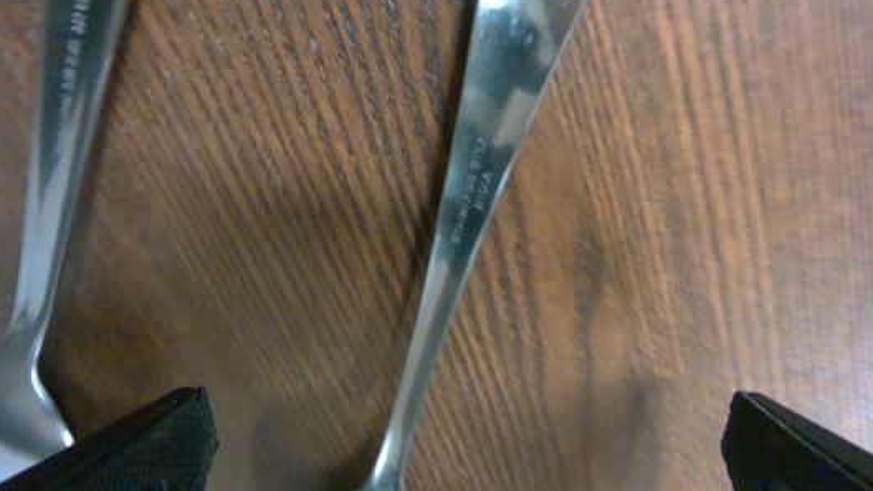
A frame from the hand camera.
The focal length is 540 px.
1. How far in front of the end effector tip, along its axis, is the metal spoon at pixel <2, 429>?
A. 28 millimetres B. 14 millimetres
A
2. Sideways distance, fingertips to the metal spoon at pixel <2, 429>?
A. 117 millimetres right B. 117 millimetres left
B
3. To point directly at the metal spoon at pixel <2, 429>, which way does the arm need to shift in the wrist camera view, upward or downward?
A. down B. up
A
